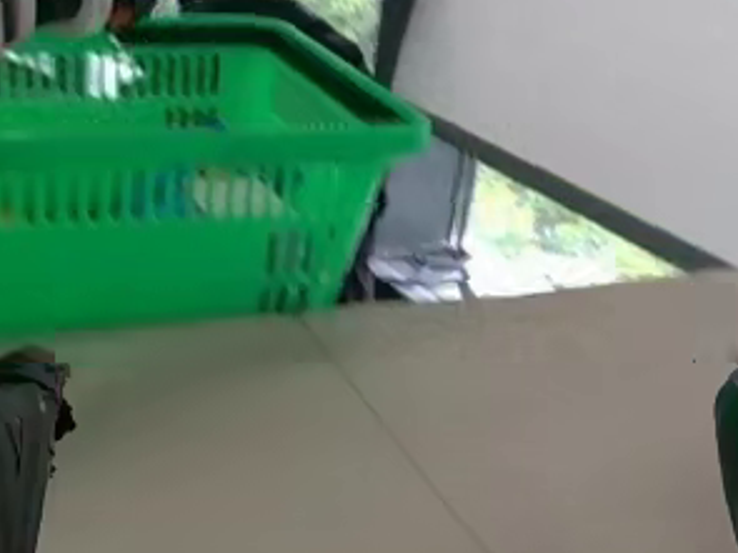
the surface at (3, 196) camera depth	52 cm
line length the surface at (33, 81) to the surface at (313, 196)	28 cm
the surface at (298, 331) vs the surface at (33, 81) farther	the surface at (33, 81)
depth at the surface at (629, 281)	74 cm
the surface at (313, 196) depth value	62 cm
the surface at (599, 188) camera range	108 cm
